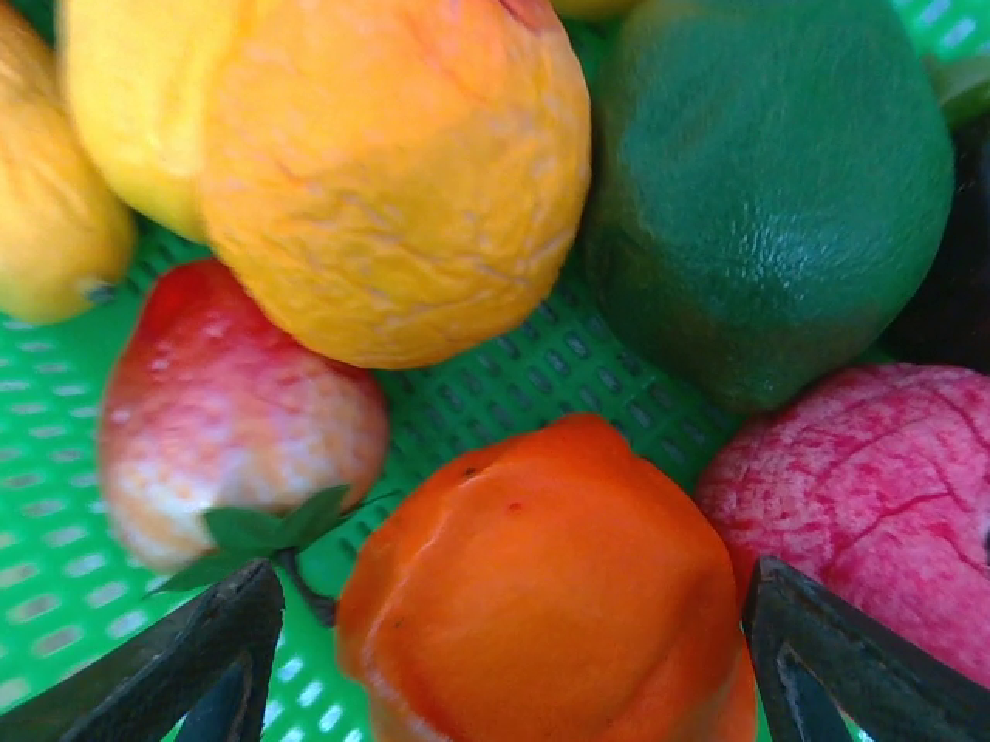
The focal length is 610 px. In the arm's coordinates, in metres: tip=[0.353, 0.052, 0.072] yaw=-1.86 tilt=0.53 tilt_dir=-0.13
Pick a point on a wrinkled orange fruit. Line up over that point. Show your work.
Wrinkled orange fruit: pixel (389, 169)
Going straight down, the gripper lands at: (513, 592)
Gap right in the image ≈ -0.017 m
Gap up in the image ≈ 0.064 m
Image right, in the arm's axes = (cos(yaw), sin(yaw)) = (cos(-1.86), sin(-1.86)) = (-0.285, -0.958)
Image up, in the arm's axes = (-sin(yaw), cos(yaw)) = (0.958, -0.285)
Move = gap right · image right + gap up · image up = -0.017 · (-0.285, -0.958) + 0.064 · (0.958, -0.285) = (0.066, -0.002) m
Target = tip + move = (0.353, 0.052) + (0.066, -0.002) = (0.419, 0.050) m
Length of the move = √(0.066² + (-0.002)²) = 0.066 m
Lined up to begin with (within 0.02 m)? 0.066 ≥ 0.02, so no
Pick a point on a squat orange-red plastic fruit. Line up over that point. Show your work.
Squat orange-red plastic fruit: pixel (543, 588)
Going straight down, the gripper lands at: (513, 592)
Gap right in the image ≈ 0.005 m
Gap up in the image ≈ 0.001 m
Image right, in the arm's axes = (cos(yaw), sin(yaw)) = (cos(-1.86), sin(-1.86)) = (-0.285, -0.958)
Image up, in the arm's axes = (-sin(yaw), cos(yaw)) = (0.958, -0.285)
Move = gap right · image right + gap up · image up = 0.005 · (-0.285, -0.958) + 0.001 · (0.958, -0.285) = (0.000, -0.005) m
Target = tip + move = (0.353, 0.052) + (0.000, -0.005) = (0.353, 0.047) m
Length of the move = √(0.000² + (-0.005)²) = 0.005 m
Lined up to begin with (within 0.02 m)? 0.005 < 0.02, so yes
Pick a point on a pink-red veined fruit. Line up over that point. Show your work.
Pink-red veined fruit: pixel (865, 495)
Going straight down, the gripper lands at: (513, 592)
Gap right in the image ≈ 0.054 m
Gap up in the image ≈ 0.015 m
Image right, in the arm's axes = (cos(yaw), sin(yaw)) = (cos(-1.86), sin(-1.86)) = (-0.285, -0.958)
Image up, in the arm's axes = (-sin(yaw), cos(yaw)) = (0.958, -0.285)
Move = gap right · image right + gap up · image up = 0.054 · (-0.285, -0.958) + 0.015 · (0.958, -0.285) = (-0.001, -0.056) m
Target = tip + move = (0.353, 0.052) + (-0.001, -0.056) = (0.352, -0.004) m
Length of the move = √((-0.001)² + (-0.056)²) = 0.056 m
Lined up to begin with (within 0.02 m)? 0.056 ≥ 0.02, so no
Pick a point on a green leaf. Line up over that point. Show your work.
Green leaf: pixel (245, 532)
Going straight down, the gripper lands at: (513, 592)
Gap right in the image ≈ -0.049 m
Gap up in the image ≈ 0.006 m
Image right, in the arm's axes = (cos(yaw), sin(yaw)) = (cos(-1.86), sin(-1.86)) = (-0.285, -0.958)
Image up, in the arm's axes = (-sin(yaw), cos(yaw)) = (0.958, -0.285)
Move = gap right · image right + gap up · image up = -0.049 · (-0.285, -0.958) + 0.006 · (0.958, -0.285) = (0.020, 0.045) m
Target = tip + move = (0.353, 0.052) + (0.020, 0.045) = (0.373, 0.097) m
Length of the move = √(0.020² + 0.045²) = 0.049 m
Lined up to begin with (within 0.02 m)? 0.049 ≥ 0.02, so no
